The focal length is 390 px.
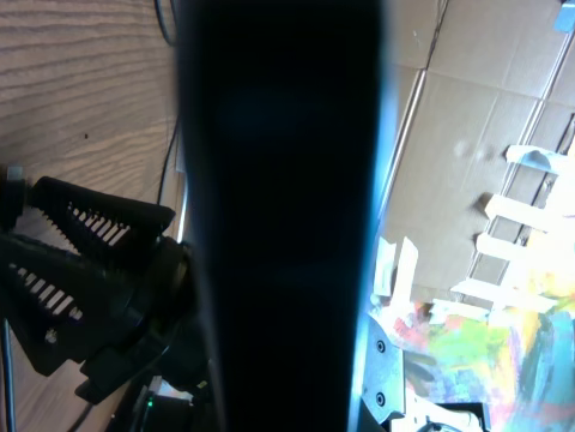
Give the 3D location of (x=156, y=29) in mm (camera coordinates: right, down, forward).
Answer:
(-127, -181, 380)

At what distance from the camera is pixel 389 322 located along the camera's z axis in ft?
3.841

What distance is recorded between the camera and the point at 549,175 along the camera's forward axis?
0.991 meters

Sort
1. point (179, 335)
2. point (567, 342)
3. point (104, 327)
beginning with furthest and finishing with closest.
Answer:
1. point (567, 342)
2. point (179, 335)
3. point (104, 327)

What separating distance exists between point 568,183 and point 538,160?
0.113 m

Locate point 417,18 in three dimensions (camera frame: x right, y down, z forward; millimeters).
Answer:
(293, -443, 864)

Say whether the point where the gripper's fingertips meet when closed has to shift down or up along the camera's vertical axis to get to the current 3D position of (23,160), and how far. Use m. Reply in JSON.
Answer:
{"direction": "up", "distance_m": 0.065}

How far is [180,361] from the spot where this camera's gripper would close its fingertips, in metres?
0.135

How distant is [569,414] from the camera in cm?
131.3

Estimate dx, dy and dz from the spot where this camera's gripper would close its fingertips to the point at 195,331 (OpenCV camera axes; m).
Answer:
(-0.051, 0.029, 0.117)

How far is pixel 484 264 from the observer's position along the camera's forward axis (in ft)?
3.585

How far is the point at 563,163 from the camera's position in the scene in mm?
978

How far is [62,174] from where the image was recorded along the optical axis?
0.264m

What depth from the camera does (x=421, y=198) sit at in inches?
40.15

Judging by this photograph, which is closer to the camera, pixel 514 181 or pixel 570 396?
pixel 514 181

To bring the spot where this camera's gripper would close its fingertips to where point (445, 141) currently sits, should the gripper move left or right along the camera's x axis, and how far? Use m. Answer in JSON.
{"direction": "right", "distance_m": 0.393}

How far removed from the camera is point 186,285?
0.727 feet

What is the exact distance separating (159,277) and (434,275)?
103.8cm

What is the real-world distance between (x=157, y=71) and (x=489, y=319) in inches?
45.88

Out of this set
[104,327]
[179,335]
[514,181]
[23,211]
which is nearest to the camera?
[104,327]

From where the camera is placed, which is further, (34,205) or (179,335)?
(34,205)

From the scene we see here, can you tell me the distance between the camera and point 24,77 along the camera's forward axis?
0.678 ft

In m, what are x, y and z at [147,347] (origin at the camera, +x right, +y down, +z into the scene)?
(-0.067, 0.063, 0.187)

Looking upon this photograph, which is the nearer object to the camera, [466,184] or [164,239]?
[164,239]

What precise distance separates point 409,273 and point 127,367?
1.015 meters

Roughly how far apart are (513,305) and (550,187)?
37.2 centimetres

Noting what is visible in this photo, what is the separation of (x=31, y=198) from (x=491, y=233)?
109.3 cm
